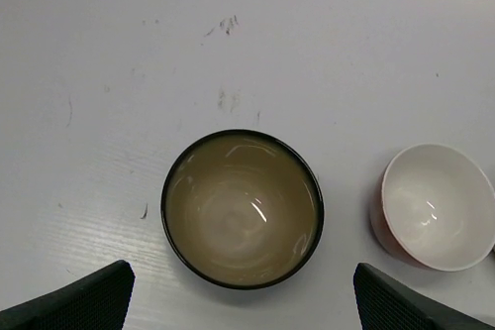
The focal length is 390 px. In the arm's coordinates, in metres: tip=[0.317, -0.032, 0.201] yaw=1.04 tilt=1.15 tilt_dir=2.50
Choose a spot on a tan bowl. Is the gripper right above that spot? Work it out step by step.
Tan bowl: at (241, 209)
Going straight down, the gripper lands at: (197, 299)
Error right in the image ≈ 0.032 m
Error up in the image ≈ 0.077 m
Image right, in the arm's axes = (cos(yaw), sin(yaw)) = (cos(1.04), sin(1.04)) = (0.506, 0.862)
Image up, in the arm's axes = (-sin(yaw), cos(yaw)) = (-0.862, 0.506)
Move = error right × image right + error up × image up = 0.032 × (0.506, 0.862) + 0.077 × (-0.862, 0.506) = (-0.050, 0.067) m
Goal = tip + move = (0.317, -0.032) + (-0.050, 0.067) = (0.267, 0.035) m
Distance to move = √((-0.050)² + 0.067²) = 0.084 m
Lined up (within 0.02 m)? 0.084 ≥ 0.02, so no
